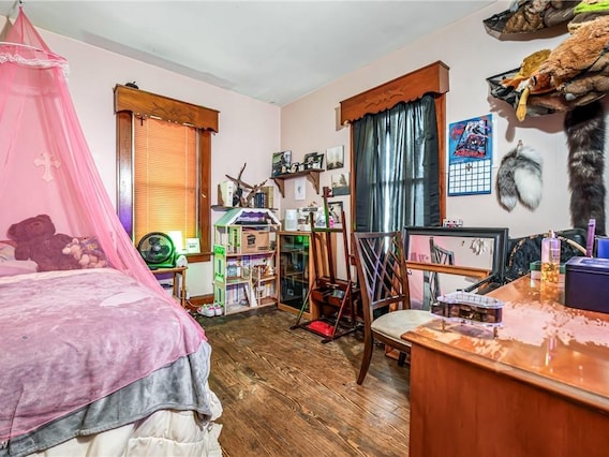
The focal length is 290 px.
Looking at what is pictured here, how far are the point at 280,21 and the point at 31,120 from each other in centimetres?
214

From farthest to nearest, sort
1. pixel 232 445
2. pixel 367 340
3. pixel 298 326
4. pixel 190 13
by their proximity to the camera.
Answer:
pixel 298 326, pixel 190 13, pixel 367 340, pixel 232 445

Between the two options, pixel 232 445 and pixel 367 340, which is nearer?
pixel 232 445

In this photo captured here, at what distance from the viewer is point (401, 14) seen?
95.8 inches

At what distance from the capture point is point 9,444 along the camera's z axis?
96 cm

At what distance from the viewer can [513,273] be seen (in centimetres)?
202

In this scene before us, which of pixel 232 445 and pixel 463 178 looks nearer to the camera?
pixel 232 445

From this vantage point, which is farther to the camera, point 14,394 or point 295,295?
point 295,295

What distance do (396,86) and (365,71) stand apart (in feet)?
2.04

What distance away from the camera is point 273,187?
166 inches

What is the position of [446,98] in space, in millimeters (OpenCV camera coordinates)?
(1233, -1139, 2588)

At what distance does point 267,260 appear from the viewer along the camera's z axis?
387cm

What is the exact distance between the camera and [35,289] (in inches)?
66.2

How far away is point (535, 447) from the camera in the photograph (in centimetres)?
65

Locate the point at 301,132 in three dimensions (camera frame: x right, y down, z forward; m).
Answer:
(-0.05, -1.31, 3.95)

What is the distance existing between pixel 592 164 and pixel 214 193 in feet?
11.3

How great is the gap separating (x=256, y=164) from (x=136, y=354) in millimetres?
3199

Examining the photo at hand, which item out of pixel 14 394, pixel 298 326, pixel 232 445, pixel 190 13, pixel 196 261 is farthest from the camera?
pixel 196 261

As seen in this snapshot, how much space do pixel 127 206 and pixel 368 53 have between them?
2.95 m

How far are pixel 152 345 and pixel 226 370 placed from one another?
1.02 m

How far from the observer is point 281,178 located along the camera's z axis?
4.18m

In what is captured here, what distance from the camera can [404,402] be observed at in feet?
5.86
